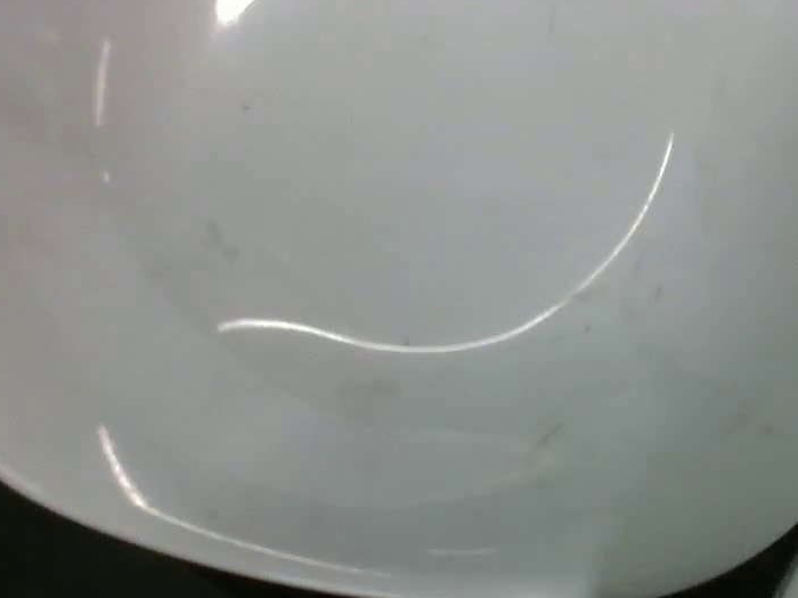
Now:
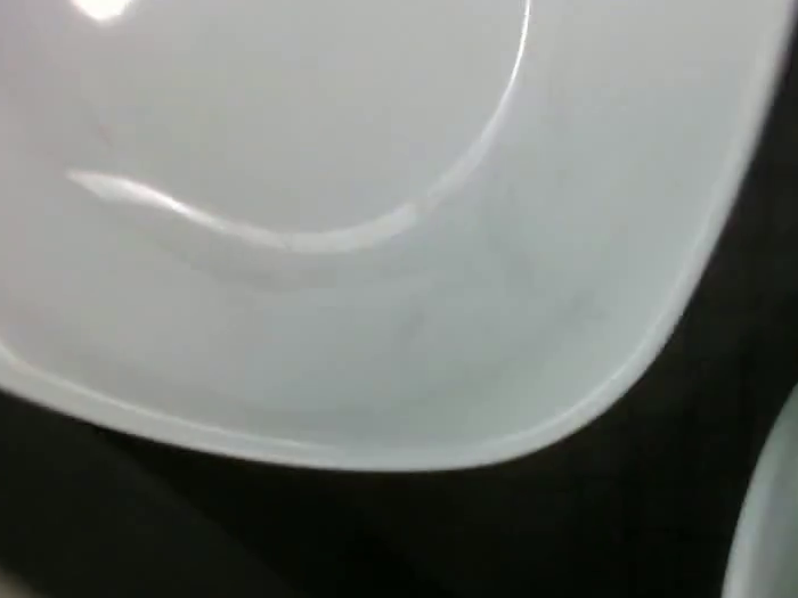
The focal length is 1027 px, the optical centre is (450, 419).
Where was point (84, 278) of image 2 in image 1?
[204, 407]
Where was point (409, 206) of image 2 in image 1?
[546, 307]
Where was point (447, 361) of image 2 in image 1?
[594, 481]
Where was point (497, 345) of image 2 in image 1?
[650, 462]
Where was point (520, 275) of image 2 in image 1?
[673, 382]
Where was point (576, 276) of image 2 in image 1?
[738, 384]
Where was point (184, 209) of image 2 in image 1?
[305, 321]
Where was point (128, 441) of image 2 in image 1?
[252, 579]
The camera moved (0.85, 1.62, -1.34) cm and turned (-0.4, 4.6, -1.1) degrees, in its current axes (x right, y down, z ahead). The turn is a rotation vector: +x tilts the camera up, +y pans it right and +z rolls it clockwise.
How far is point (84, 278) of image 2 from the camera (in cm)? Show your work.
Match in image 1: (204, 407)
Lens distortion: small
Without the rotation = (204, 407) rotated by (0.4, -4.6, 1.1) degrees = (115, 394)
Disparity in y = 394 - 278 = 116 px
Pixels from centre = 394 - 419 = -25 px
Depth = (focal length * move down - pixels from centre * move ahead) / disparity = (1027 * 1.62 - (-25) * (-1.34)) / 116 = (1663.74 - 33.5) / 116 = 1630.24 / 116 = 14.1 cm
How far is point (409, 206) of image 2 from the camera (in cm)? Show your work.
Match in image 1: (546, 307)
Lens distortion: small
Without the rotation = (546, 307) rotated by (0.4, -4.6, 1.1) degrees = (466, 301)
Disparity in y = 301 - 206 = 95 px
Pixels from centre = 301 - 419 = -118 px
Depth = (focal length * move down - pixels from centre * move ahead) / disparity = (1027 * 1.62 - (-118) * (-1.34)) / 95 = (1663.74 - 158.12) / 95 = 1505.62 / 95 = 15.8 cm
